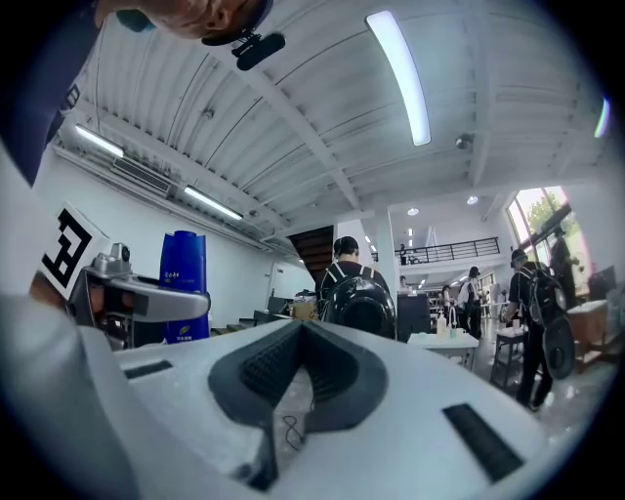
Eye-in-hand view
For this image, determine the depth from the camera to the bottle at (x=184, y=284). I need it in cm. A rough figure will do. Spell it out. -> thirteen centimetres
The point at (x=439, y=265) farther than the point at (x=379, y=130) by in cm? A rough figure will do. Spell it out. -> three hundred seventy-two centimetres
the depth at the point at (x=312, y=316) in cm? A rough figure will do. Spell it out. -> two hundred twenty-five centimetres
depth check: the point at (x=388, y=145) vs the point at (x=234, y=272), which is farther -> the point at (x=234, y=272)
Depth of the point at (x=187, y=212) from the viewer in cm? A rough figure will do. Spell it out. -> two hundred fifty-four centimetres
